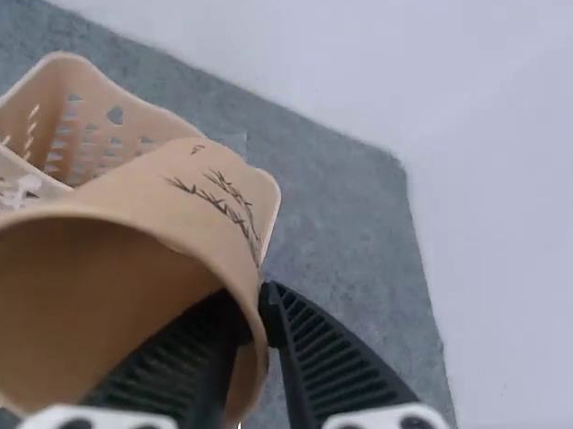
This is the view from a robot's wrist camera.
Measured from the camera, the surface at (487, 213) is 55.7 cm away.
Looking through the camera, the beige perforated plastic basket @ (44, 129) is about 25.0 cm away.
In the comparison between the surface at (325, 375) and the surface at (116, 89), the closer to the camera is the surface at (325, 375).
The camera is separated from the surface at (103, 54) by 44.3 cm.
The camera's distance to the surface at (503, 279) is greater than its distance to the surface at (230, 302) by 40.3 cm.
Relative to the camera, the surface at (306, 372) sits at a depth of 9.0 cm.
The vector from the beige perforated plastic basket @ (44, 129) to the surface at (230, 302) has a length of 19.9 cm.
